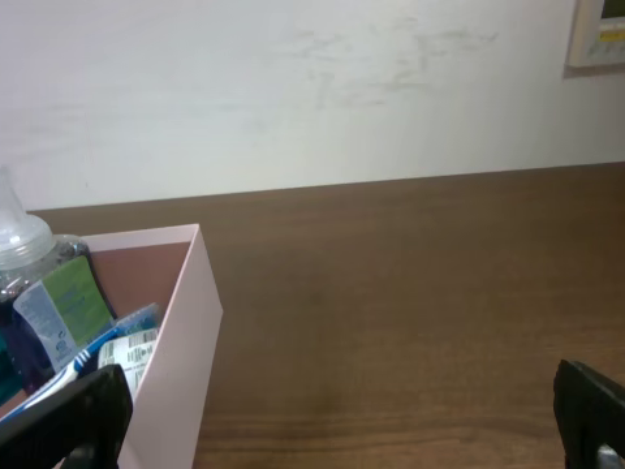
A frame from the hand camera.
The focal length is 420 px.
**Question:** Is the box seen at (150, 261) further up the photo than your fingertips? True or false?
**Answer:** True

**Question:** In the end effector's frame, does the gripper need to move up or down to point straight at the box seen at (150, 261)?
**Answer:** down

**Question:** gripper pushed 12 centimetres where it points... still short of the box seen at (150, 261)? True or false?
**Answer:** True

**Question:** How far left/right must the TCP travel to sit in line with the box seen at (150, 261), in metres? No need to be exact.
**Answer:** left: 0.15

